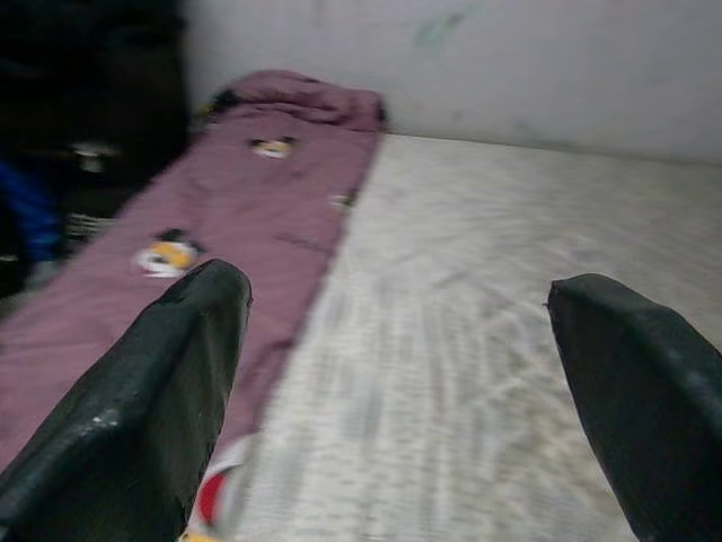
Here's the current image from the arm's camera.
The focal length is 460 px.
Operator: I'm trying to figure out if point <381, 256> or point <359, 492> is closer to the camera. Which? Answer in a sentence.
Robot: Point <359, 492> is nearer.
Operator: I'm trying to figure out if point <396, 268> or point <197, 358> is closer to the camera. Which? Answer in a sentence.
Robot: Point <197, 358> is nearer.
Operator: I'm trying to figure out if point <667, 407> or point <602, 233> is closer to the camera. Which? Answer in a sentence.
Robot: Point <667, 407> is nearer.
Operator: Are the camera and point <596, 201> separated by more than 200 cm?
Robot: no
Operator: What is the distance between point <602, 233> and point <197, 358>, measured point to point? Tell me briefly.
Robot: About 99.4 cm apart.
